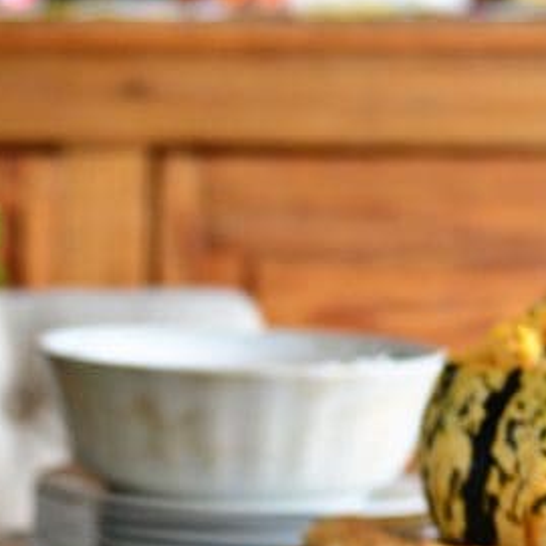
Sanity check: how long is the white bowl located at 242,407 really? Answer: about 0.18 m
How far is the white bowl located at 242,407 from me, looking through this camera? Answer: about 1.91 m
